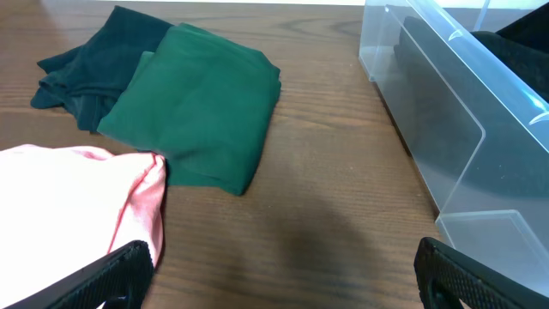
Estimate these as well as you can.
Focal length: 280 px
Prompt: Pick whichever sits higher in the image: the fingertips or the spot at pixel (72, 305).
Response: The fingertips.

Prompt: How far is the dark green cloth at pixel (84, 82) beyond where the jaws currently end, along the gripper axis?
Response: 25.4 cm.

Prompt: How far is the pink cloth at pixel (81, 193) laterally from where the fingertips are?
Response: Left by 14.2 cm.

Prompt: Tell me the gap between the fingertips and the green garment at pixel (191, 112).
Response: 17.5 cm.

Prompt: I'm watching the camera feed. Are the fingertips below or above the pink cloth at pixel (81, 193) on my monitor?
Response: Below.

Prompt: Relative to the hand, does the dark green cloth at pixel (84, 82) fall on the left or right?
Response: Left.

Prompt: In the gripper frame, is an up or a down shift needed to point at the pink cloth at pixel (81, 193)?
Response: Down.

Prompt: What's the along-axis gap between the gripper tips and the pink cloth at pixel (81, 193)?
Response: 9.7 cm.

